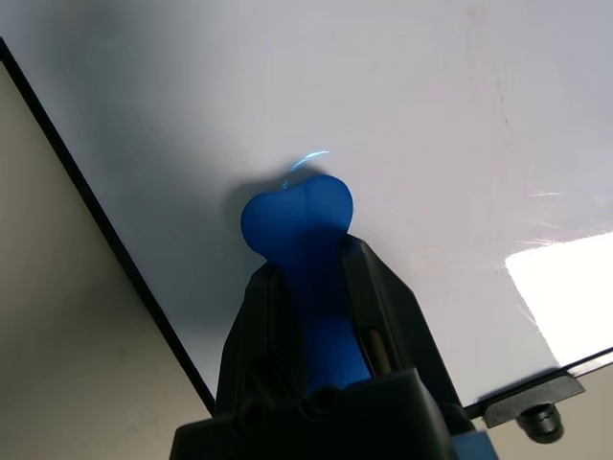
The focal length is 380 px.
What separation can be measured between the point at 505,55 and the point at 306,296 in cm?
11.4

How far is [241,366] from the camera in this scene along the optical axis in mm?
92

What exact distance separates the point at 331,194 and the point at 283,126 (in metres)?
0.033

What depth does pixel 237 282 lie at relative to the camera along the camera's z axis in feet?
0.535

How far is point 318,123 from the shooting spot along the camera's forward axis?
0.143m

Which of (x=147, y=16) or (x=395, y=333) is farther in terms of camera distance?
(x=147, y=16)

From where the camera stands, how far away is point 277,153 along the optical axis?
0.146m

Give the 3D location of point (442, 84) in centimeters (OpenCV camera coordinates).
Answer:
(5.2, -5.4, 14.0)

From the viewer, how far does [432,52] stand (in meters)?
0.136

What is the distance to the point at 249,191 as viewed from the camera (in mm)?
150

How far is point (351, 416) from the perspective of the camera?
0.065 metres

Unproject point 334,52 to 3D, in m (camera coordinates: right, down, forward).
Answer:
(0.012, -0.064, 0.135)

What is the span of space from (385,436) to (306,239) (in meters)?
0.079

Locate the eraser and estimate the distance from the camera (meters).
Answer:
(298, 231), 0.132 meters

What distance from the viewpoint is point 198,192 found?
0.150m

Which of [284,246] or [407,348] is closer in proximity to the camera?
[407,348]
